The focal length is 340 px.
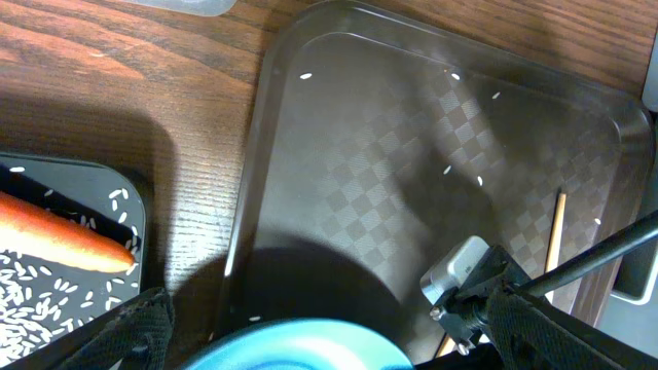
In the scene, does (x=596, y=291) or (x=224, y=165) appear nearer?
(x=224, y=165)

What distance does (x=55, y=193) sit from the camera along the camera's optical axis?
182 millimetres

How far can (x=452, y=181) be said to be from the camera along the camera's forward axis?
0.235 meters

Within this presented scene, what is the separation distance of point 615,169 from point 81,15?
377mm

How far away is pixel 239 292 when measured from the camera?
0.215 m

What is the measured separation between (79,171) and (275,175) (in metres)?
0.107

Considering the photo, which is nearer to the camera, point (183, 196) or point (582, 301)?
point (183, 196)

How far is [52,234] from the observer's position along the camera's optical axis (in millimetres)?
170

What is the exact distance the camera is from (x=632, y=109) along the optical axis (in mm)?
247

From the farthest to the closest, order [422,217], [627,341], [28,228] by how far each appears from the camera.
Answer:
[627,341], [422,217], [28,228]

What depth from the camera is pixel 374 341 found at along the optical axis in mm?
214

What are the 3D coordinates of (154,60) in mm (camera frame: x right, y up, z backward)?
(-98, 70, -184)

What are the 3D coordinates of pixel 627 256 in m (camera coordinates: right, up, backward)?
(0.237, -0.057, -0.265)

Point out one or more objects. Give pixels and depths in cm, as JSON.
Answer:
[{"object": "orange carrot", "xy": [62, 231], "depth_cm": 17.2}]

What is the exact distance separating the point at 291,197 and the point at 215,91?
0.077 m

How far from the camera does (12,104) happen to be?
0.174 metres

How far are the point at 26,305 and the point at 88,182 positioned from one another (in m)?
0.080

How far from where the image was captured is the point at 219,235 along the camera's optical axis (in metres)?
0.209
